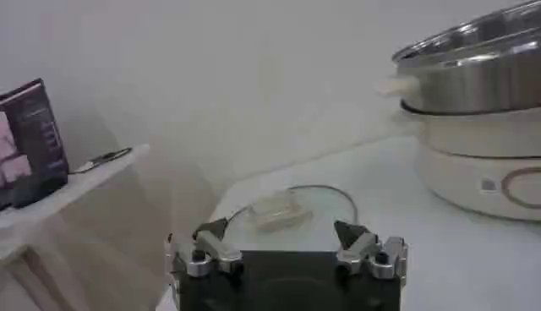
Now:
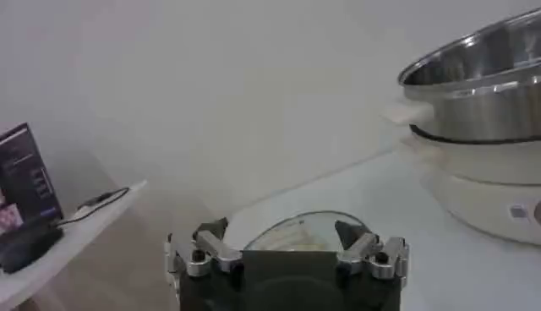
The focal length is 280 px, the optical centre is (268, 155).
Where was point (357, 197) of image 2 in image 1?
[348, 175]
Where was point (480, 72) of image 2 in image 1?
hidden
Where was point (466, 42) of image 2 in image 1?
[464, 30]
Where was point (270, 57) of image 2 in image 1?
[278, 32]
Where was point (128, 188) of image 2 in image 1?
[130, 149]
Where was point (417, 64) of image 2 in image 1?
[414, 47]
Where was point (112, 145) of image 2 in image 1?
[119, 108]
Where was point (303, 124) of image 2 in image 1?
[305, 103]
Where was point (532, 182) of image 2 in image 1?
[502, 155]
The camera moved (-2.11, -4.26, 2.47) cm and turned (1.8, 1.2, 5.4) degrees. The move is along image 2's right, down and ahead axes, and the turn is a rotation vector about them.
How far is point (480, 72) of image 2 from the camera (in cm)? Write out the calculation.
Match in image 1: hidden, so can't triangulate
Depth ≈ 45.1 cm
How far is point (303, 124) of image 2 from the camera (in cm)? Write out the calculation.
Match in image 1: (305, 103)
Lens distortion: small
With the camera's turn undone = (305, 103) rotated by (-1.8, -1.2, -5.4) degrees = (294, 109)
Parallax in y = 109 - 124 = -15 px
Pixels from centre = 109 - 155 = -46 px
Depth = (focal length * move down - pixels from centre * move ahead) / parallax = (280 * (-4.26) - (-46) * 2.47) / (-15) = (-1192.8 - (-113.62)) / (-15) = -1079.18 / (-15) = 71.9 cm
